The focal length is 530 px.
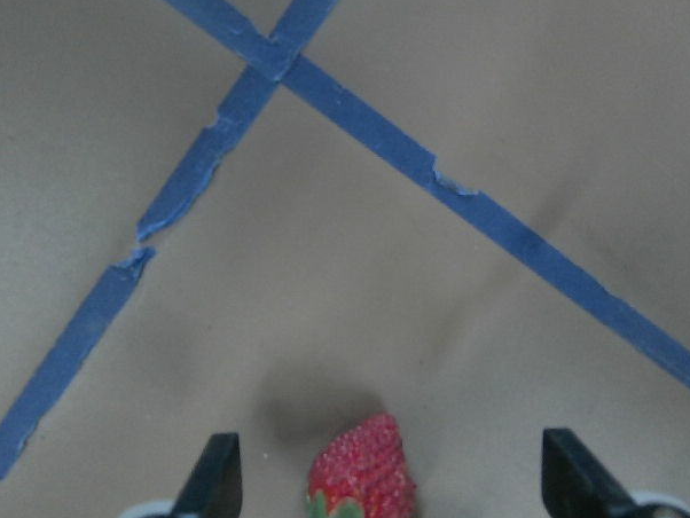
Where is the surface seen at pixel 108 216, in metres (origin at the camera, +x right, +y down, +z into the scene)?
(-0.066, -0.012, 0.148)

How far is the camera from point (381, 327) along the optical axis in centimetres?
16.4

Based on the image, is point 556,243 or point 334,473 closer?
point 334,473

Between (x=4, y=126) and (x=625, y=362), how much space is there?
0.655 feet

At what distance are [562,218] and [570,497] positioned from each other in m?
0.08

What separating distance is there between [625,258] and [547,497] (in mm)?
78

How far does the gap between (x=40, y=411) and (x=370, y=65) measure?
0.14m

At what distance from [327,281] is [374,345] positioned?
25 mm

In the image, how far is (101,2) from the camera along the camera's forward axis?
14.0 cm

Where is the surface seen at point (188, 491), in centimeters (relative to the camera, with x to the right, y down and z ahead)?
(-3.4, 5.1, 11.8)

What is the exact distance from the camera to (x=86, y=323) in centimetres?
15.2

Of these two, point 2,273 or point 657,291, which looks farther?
point 657,291

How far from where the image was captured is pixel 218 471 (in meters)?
0.13

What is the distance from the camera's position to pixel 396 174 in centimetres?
15.7

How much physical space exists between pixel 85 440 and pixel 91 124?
0.301 ft

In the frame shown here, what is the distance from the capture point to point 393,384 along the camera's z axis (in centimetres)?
16.7

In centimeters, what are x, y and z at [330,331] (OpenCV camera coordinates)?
(-0.4, 2.2, 16.2)

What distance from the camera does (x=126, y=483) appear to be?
0.530ft

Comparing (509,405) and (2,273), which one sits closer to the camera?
(2,273)

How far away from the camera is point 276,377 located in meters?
0.16

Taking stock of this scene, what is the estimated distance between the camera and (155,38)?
0.14m
